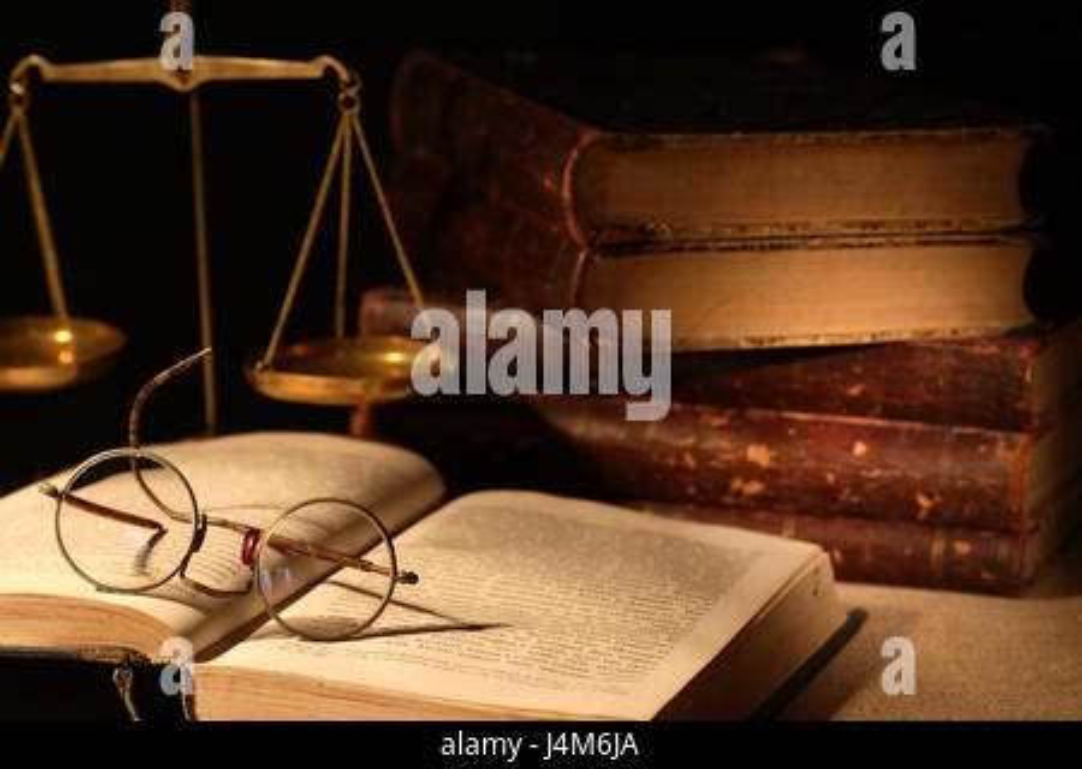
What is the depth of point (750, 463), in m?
1.142
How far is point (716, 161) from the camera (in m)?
1.125
